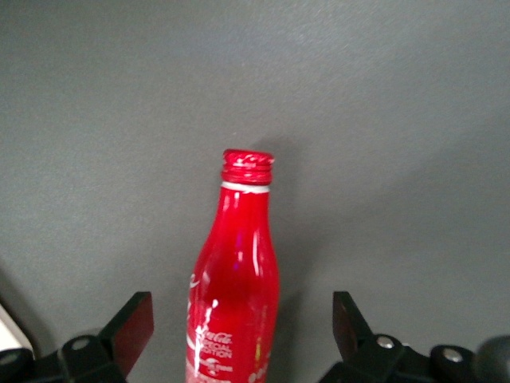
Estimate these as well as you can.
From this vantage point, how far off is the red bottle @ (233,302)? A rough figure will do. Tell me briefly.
The estimated depth of the red bottle @ (233,302) from the camera is 16cm.
